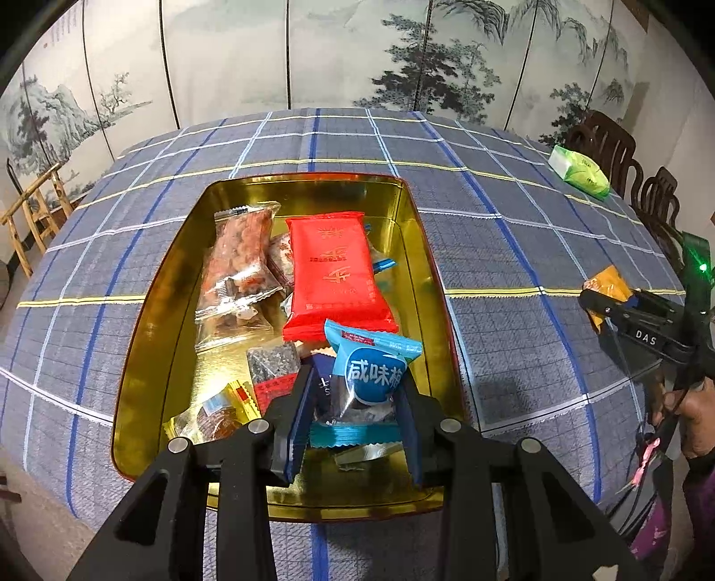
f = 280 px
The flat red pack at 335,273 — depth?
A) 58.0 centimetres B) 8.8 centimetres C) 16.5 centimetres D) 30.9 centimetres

C

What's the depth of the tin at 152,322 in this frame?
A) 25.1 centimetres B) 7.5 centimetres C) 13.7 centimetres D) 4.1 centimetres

C

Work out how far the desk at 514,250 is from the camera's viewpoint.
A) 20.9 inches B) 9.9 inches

B

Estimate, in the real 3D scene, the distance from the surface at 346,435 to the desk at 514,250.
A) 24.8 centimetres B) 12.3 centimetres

A

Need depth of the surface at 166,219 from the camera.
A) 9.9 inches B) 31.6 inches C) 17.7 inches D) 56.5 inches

A

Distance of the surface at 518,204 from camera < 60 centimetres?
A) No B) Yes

B

